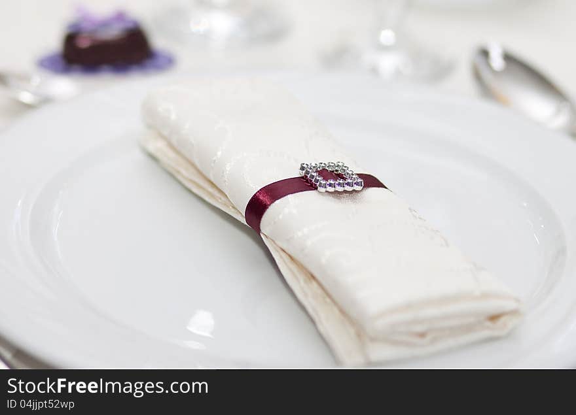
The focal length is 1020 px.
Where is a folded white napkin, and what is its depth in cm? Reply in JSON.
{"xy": [326, 232], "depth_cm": 41.4}
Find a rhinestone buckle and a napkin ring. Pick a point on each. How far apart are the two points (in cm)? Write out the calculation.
Rhinestone buckle: pixel (331, 183), depth ≈ 43.5 cm
Napkin ring: pixel (306, 183), depth ≈ 44.3 cm
Offset across the image ≈ 1.1 cm
Depth offset = 44.3 - 43.5 = 0.8 cm
Total distance = sqrt(offset across the image^2 + depth offset^2) = sqrt(1.1^2 + 0.8^2) = 1.4 cm
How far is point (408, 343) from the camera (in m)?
0.387
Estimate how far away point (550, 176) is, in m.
0.517
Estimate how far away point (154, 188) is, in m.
0.512
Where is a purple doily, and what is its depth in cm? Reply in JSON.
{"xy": [143, 66], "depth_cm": 68.9}
